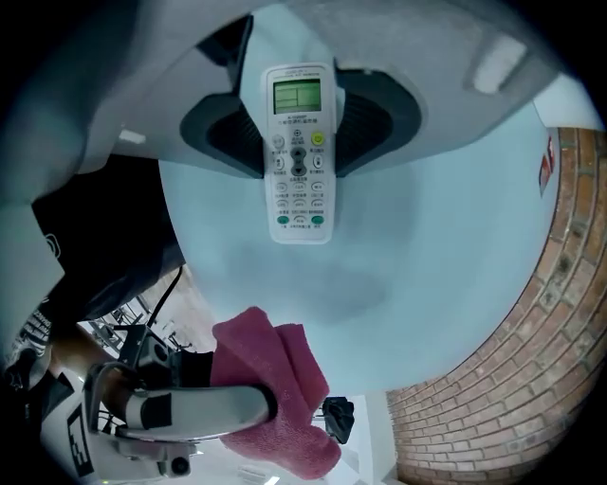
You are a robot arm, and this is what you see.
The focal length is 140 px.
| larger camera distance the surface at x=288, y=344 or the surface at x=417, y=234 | the surface at x=417, y=234 |
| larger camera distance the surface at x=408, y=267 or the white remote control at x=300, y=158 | the surface at x=408, y=267 |
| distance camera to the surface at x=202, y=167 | 10.2 centimeters |
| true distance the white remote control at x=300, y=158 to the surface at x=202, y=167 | 9.0 centimeters |
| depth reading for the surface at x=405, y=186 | 9.7 centimeters |
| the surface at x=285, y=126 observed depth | 7.4 centimeters |
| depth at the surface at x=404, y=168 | 9.1 centimeters |
